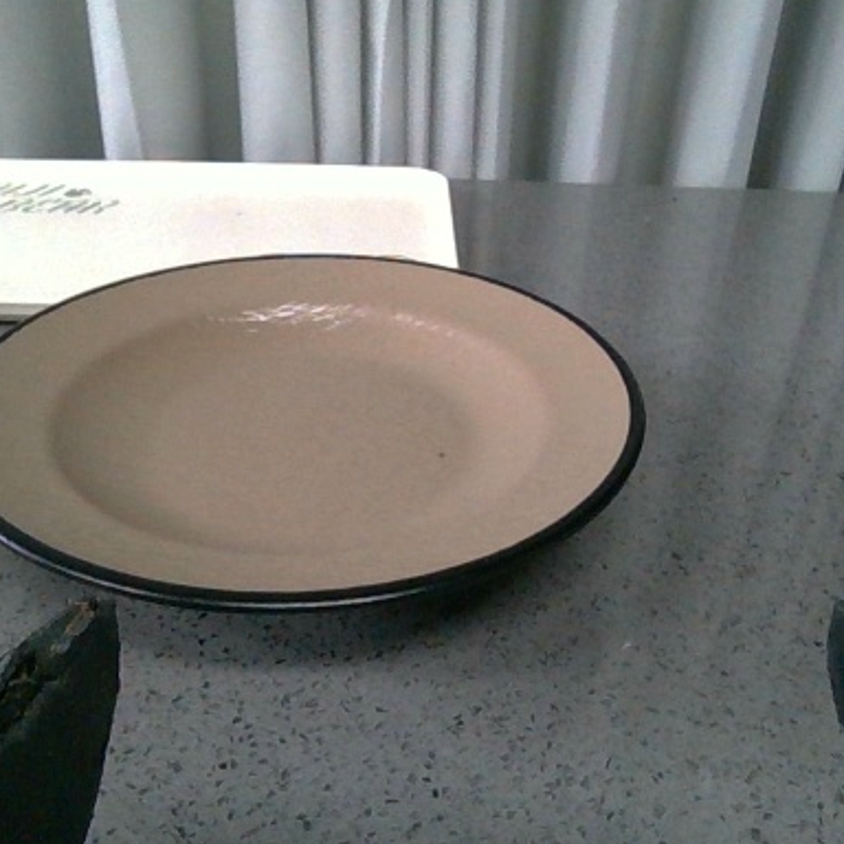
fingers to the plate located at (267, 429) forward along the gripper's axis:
20.1 centimeters
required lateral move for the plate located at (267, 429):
left
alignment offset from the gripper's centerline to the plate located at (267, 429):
5.1 centimeters to the left and 9.1 centimeters down
